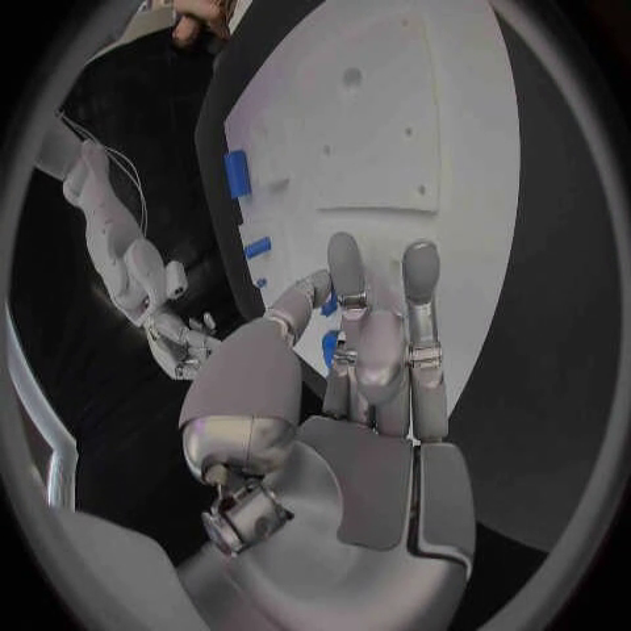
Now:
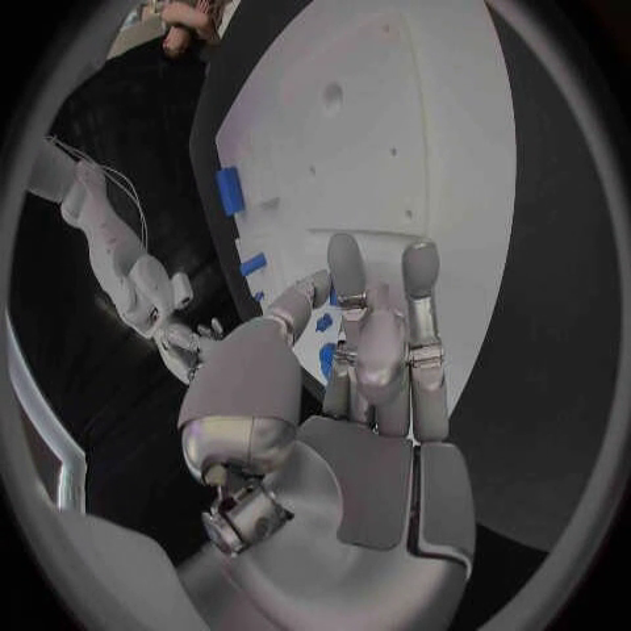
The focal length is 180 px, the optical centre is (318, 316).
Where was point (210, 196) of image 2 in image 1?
[214, 183]
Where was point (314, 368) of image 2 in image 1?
[316, 359]
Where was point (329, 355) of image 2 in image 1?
[331, 344]
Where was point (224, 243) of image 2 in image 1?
[225, 231]
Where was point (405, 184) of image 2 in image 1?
[419, 163]
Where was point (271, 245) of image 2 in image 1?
[277, 228]
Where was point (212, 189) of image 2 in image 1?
[216, 176]
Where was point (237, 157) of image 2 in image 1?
[247, 139]
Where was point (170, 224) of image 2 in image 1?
[170, 213]
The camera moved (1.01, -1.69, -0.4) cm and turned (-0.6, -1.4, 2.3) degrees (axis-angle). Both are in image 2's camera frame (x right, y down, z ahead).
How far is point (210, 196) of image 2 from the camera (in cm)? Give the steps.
Match in image 1: (214, 183)
Lens distortion: too large to triangulate
Estimated depth ~ 36.0 cm
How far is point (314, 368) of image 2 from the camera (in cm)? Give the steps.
Match in image 1: (316, 359)
Lens distortion: too large to triangulate
Estimated depth ~ 30.3 cm
